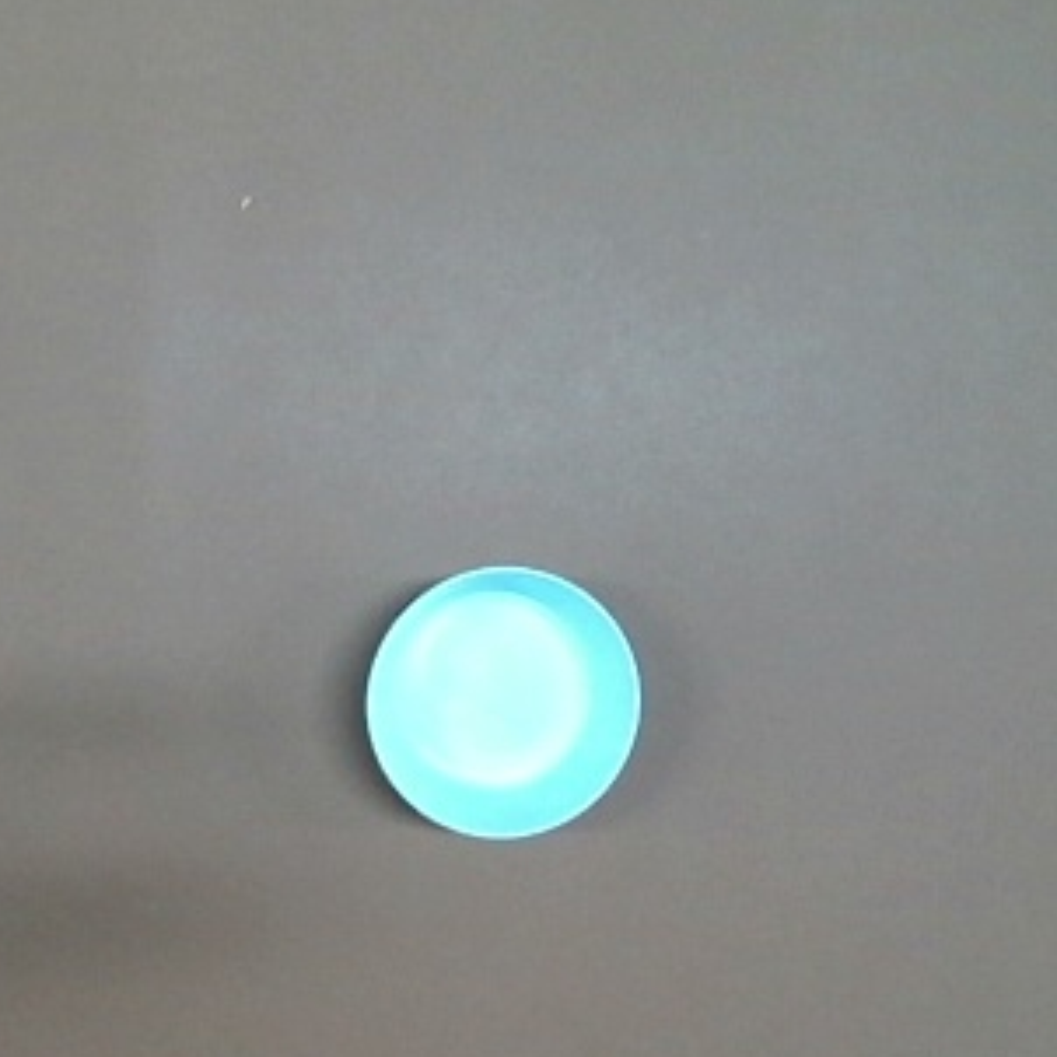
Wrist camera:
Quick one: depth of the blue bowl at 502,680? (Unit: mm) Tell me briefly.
Measured from the camera, the blue bowl at 502,680 is 621 mm away.

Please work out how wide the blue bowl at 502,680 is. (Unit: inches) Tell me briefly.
The estimated width of the blue bowl at 502,680 is 4.8 in.

